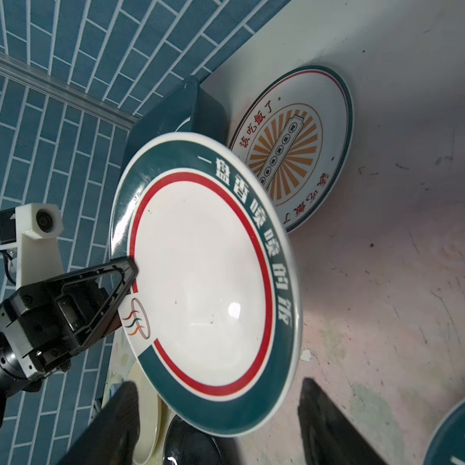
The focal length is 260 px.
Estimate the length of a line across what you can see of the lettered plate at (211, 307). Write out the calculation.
Real span ≈ 15.8 cm
Edge pixels: (186, 132), (226, 436)
Span in pixels = sqrt((226 - 186)^2 + (436 - 132)^2) = 307 px
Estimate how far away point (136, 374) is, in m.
0.497
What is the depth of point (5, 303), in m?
0.195
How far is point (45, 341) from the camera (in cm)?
19.8
